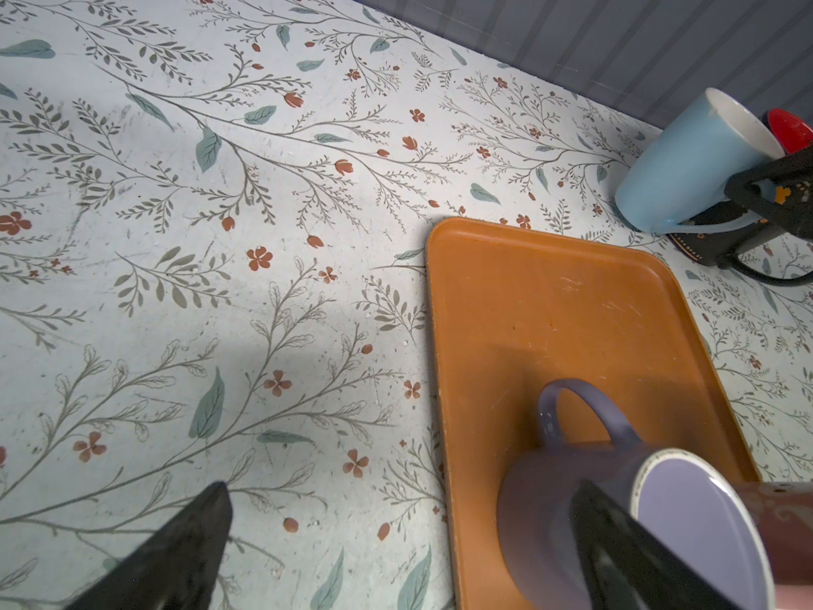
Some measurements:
Sliding the camera sideways to centre the purple mug located at (665, 486), which way should it move, left or right?
right
If a second camera were placed far out along the first camera's view direction, facing back at it, which object would it see as more distant, the blue mug located at (716, 141) or the purple mug located at (665, 486)?
the purple mug
Suppose the blue mug located at (716, 141) and the purple mug located at (665, 486) were shifted, keeping their distances from the camera, so it looked straight through both. Which would be in front, the blue mug located at (716, 141) or the purple mug located at (665, 486)?
the purple mug
